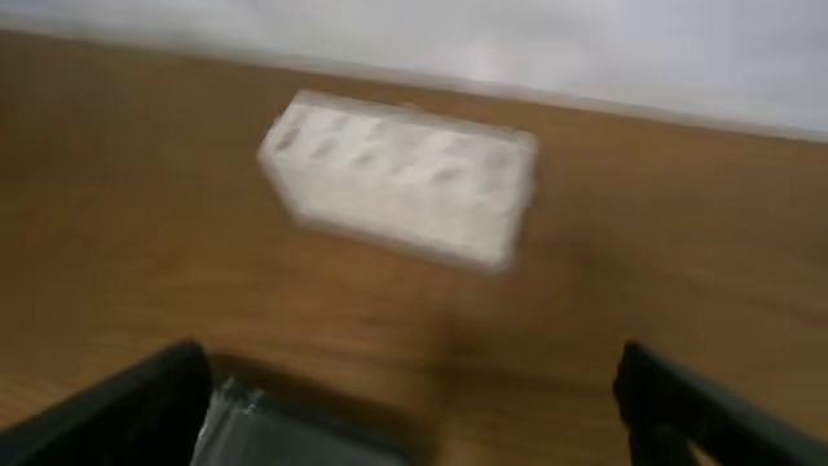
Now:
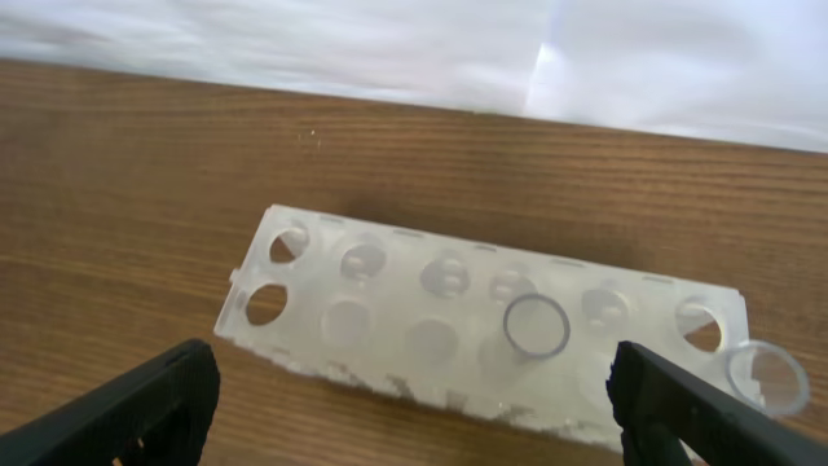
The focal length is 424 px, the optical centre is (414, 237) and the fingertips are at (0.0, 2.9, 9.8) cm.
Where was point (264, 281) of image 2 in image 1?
[290, 128]
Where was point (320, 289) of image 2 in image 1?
[317, 131]
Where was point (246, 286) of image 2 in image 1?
[280, 130]
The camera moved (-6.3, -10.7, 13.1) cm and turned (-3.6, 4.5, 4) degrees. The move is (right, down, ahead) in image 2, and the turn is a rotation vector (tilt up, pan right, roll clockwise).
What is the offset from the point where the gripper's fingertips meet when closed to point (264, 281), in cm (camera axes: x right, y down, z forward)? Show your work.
Same point in image 1: (290, 128)
Lens distortion: small
Corrected for the turn = (290, 128) rotated by (3.6, -4.5, -4) degrees = (242, 106)
Parallax in y = 106 − 281 = -175 px
Pixels from centre = 106 − 237 = -131 px
Depth = (focal length × move down − pixels from centre × move ahead) ÷ parallax = (424 × (-10.7) − (-131) × 13.1) ÷ (-175) = (-4536.8 − (-1716.1)) ÷ (-175) = -2820.7 ÷ (-175) = 16.1 cm
Right of the camera = (x − centre x) × depth ÷ focal length = (264 − 414) × 16.1 ÷ 424 = -5.7 cm
Down from the camera = (y − centre y) × depth ÷ focal length = (281 − 237) × 16.1 ÷ 424 = 1.7 cm
From the fingertips = (right, down, depth) − fingertips = (-5.7, 1.7, 16.1) − (0.0, 2.9, 9.8) = (-5.7, -1.2, 6.3) cm
Would the fingertips close on that exact spot? no
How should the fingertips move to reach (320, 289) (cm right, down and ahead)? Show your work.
Same point in image 1: (317, 131)
Lens distortion: small
Corrected for the turn = (317, 131) rotated by (3.6, -4.5, -4) degrees = (271, 108)
Parallax in y = 108 − 289 = -181 px
Pixels from centre = 108 − 237 = -129 px
Depth = (focal length × move down − pixels from centre × move ahead) ÷ parallax = (424 × (-10.7) − (-129) × 13.1) ÷ (-181) = (-4536.8 − (-1689.9)) ÷ (-181) = -2846.9 ÷ (-181) = 15.7 cm
Right of the camera = (x − centre x) × depth ÷ focal length = (320 − 414) × 15.7 ÷ 424 = -3.5 cm
Down from the camera = (y − centre y) × depth ÷ focal length = (289 − 237) × 15.7 ÷ 424 = 1.9 cm
From the fingertips = (right, down, depth) − fingertips = (-3.5, 1.9, 15.7) − (0.0, 2.9, 9.8) = (-3.5, -1.0, 5.9) cm
Would the fingertips close on that exact spot? no
